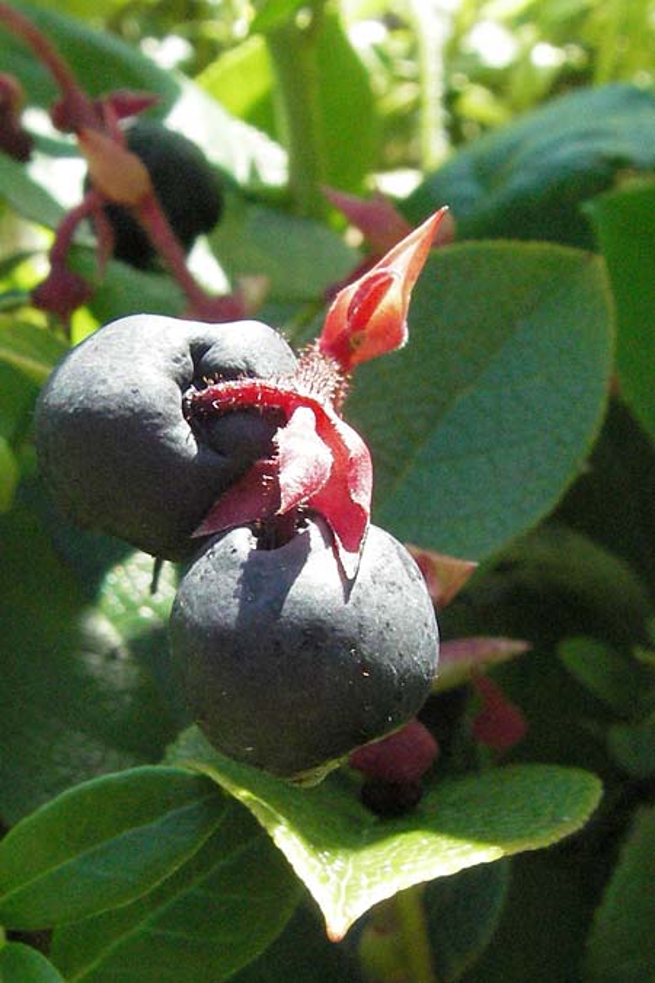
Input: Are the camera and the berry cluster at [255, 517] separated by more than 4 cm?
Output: yes
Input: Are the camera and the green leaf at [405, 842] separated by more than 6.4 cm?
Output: yes
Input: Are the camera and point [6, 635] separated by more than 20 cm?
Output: no
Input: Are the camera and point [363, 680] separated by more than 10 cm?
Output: no
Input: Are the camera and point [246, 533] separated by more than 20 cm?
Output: no
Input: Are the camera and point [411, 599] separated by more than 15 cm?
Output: no
